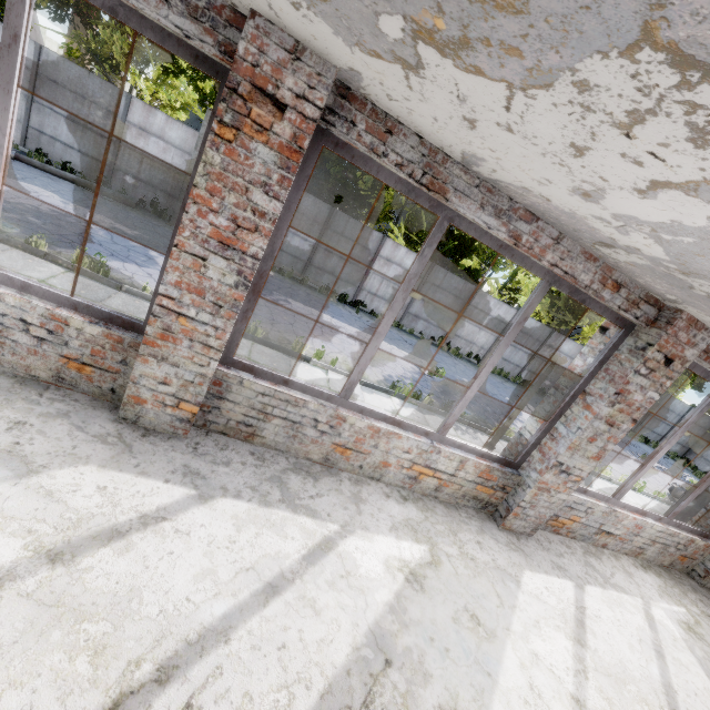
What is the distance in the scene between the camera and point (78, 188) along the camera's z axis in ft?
42.7

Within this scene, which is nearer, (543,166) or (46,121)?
(543,166)

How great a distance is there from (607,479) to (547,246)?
13.5m

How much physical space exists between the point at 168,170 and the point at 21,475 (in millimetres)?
16242

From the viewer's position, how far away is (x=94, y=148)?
1426 cm

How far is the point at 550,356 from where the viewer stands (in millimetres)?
6023

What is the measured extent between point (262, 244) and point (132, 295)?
21.9ft

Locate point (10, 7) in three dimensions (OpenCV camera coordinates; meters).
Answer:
(-2.14, -2.16, 2.21)

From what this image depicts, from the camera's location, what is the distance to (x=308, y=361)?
9.19 metres

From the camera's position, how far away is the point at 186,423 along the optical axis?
3252 millimetres

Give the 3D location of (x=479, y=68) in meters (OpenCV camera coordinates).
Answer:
(0.53, -1.22, 1.51)

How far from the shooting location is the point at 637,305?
145 inches

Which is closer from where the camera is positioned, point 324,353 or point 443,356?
point 324,353

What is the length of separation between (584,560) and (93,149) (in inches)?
785

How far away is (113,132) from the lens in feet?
46.4

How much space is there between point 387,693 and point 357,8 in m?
3.77

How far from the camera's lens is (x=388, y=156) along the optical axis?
2.77 metres

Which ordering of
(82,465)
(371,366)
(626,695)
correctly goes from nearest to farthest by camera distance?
(82,465)
(626,695)
(371,366)

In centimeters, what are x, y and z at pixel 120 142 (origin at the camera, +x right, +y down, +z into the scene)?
(-945, -856, 1430)

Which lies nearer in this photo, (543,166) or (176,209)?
(543,166)

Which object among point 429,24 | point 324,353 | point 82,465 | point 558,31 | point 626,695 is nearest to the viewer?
point 558,31

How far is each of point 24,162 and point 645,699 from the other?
1928 cm

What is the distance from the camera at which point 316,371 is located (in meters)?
9.09
